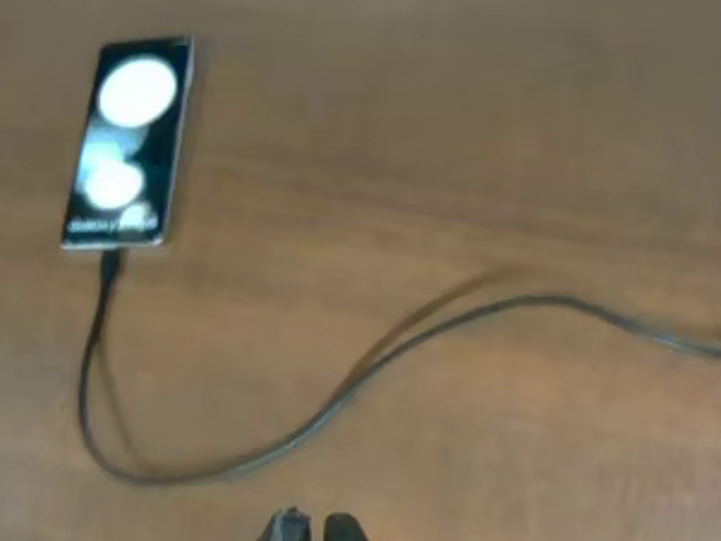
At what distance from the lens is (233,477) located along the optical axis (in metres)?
0.42

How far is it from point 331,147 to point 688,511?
290mm

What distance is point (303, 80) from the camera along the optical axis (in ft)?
1.73

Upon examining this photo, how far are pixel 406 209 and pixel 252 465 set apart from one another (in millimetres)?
176

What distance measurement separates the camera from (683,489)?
0.39 meters

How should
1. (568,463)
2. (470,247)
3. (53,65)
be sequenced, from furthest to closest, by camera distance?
1. (53,65)
2. (470,247)
3. (568,463)

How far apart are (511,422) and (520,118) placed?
194mm

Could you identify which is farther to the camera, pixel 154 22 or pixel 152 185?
pixel 154 22

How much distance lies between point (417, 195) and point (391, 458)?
0.16m

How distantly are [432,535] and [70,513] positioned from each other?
198 millimetres

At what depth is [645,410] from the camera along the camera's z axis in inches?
16.09

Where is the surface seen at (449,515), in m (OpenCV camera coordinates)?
(0.045, 0.125, 0.399)

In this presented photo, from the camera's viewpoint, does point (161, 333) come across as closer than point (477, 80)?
Yes

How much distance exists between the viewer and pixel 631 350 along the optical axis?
422mm

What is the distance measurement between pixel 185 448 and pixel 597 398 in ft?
0.74

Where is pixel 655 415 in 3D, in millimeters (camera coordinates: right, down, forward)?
(151, 74, 407)

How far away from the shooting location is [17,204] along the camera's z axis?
51.5 centimetres

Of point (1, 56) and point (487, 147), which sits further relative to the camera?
point (1, 56)

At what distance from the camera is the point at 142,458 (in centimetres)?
43.1

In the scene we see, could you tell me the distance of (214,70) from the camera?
54.2 centimetres

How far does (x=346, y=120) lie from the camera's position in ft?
1.67

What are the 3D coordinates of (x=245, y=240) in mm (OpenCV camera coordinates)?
(-72, -19, 481)

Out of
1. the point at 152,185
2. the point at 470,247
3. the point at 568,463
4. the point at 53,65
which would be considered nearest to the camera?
the point at 568,463
